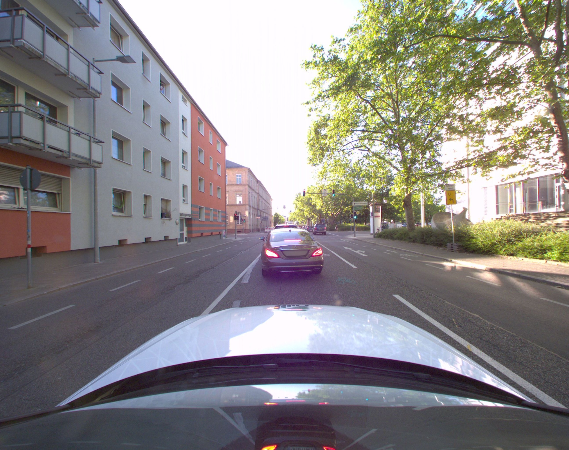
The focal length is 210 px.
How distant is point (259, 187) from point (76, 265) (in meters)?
52.5

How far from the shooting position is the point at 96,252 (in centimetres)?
907

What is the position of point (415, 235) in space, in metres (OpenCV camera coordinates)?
(8.99, 0.81, 15.12)

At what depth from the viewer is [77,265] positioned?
860cm

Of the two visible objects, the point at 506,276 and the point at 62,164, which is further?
the point at 62,164

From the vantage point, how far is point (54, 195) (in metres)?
8.17

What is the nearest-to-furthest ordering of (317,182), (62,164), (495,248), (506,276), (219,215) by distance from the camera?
(506,276)
(62,164)
(495,248)
(219,215)
(317,182)

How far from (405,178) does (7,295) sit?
66.7 ft

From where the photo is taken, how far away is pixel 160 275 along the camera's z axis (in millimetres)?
7095

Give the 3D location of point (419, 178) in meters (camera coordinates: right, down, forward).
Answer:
(10.52, -3.59, 17.09)

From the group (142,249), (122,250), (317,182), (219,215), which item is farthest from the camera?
(317,182)

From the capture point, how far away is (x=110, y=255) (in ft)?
33.6

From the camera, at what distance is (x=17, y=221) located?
664 centimetres

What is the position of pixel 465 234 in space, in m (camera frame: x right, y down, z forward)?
(9.05, 0.57, 10.88)

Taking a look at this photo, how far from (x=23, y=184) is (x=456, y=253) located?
17.6 meters

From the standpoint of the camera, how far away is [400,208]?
2040cm

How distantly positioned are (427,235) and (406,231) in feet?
10.1

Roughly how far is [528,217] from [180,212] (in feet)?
84.0

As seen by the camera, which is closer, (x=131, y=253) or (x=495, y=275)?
(x=495, y=275)

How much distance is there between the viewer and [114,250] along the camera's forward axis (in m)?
10.5

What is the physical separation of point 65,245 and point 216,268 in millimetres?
5783

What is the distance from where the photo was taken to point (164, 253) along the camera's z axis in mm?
12426
